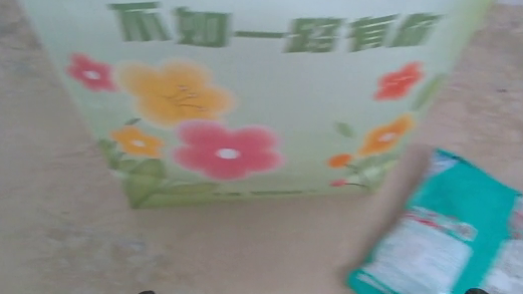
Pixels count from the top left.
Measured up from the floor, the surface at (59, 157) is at 0.0 inches.
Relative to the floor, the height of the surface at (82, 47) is 6.7 inches.
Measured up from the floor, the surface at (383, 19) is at 7.6 inches.
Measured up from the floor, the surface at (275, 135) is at 4.4 inches.
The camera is 11.5 inches above the floor.
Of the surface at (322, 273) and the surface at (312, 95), the surface at (322, 273) is lower.
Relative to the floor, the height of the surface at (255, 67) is 6.6 inches.
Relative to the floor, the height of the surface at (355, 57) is 6.8 inches.
